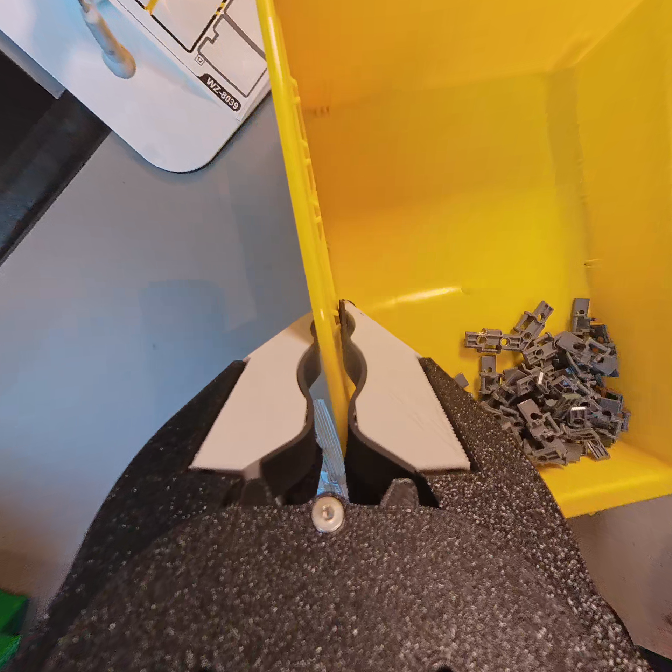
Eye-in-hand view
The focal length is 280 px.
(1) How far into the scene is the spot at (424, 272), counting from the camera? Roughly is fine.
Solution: 8 in
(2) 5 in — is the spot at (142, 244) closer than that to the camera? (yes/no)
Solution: no
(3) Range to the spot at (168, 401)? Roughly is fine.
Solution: 8 in
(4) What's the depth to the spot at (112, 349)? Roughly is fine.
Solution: 8 in
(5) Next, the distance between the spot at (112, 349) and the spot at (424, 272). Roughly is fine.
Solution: 9 in
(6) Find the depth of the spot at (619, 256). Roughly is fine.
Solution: 7 in
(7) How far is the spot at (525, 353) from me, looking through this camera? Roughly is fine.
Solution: 8 in
